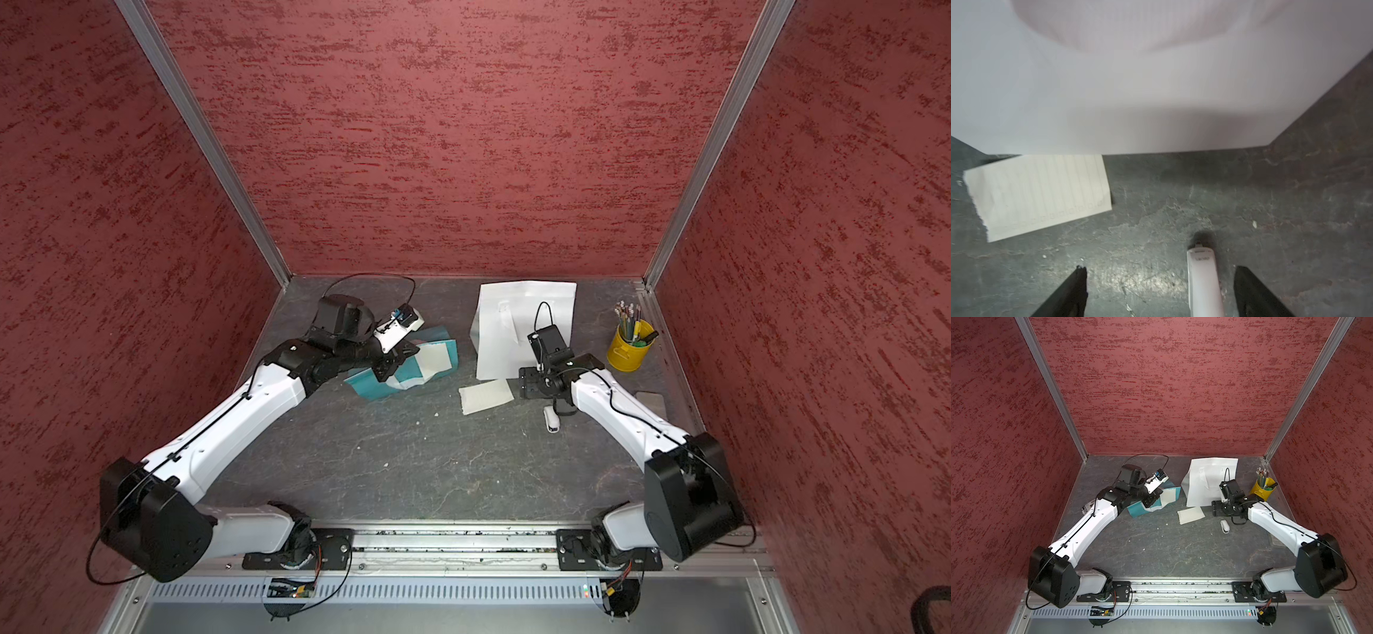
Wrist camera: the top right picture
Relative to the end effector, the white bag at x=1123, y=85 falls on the left.
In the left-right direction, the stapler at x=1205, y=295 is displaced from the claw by 0.036 metres to the right.
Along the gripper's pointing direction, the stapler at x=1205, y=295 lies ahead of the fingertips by 0.036 metres.
